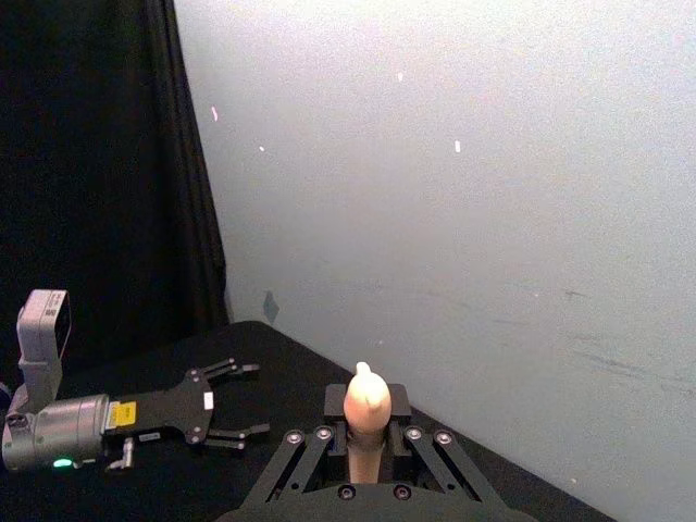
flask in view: No
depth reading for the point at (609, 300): 37.7 centimetres
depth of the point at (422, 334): 56.8 centimetres
